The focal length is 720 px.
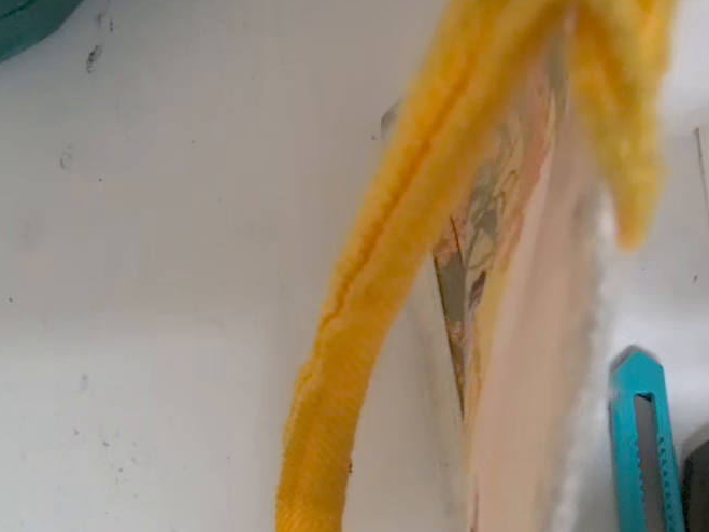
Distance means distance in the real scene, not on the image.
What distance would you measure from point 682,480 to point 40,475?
0.776 ft

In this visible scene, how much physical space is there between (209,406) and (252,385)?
1.6cm

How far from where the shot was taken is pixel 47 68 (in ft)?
0.97

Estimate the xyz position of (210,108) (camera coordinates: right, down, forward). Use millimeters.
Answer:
(-47, -50, 297)

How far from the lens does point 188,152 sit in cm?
29.3

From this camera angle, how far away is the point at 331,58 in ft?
1.00

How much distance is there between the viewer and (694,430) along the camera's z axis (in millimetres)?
274

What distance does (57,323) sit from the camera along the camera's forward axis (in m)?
0.28

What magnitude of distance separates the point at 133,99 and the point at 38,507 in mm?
136

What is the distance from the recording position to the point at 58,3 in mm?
287

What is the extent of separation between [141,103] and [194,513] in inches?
5.40

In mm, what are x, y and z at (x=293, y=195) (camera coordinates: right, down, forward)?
(-19, -22, 291)

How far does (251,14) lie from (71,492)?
0.568ft

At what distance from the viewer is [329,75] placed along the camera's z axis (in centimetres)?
30.2

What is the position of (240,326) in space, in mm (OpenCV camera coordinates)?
(-38, 23, 279)

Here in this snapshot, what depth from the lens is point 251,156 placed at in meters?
0.29

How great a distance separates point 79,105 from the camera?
0.965 feet
